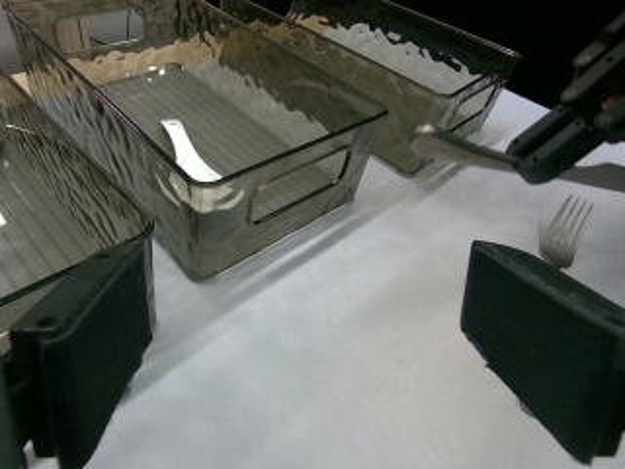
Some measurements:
Prompt: please estimate depth for the spot at pixel (x=280, y=401)
I need it in cm.
Response: I'd estimate 20.7 cm.

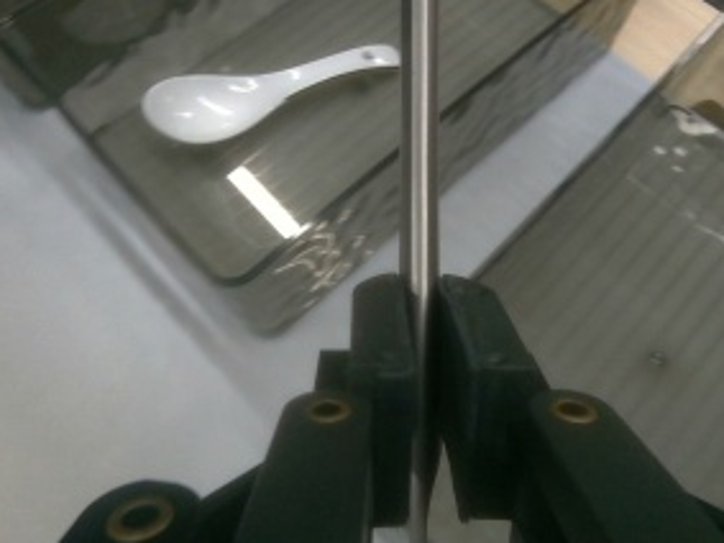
Prompt: please estimate depth for the slim silver metal knife located at (x=418, y=129)
I need it in cm.
Response: I'd estimate 9.1 cm.

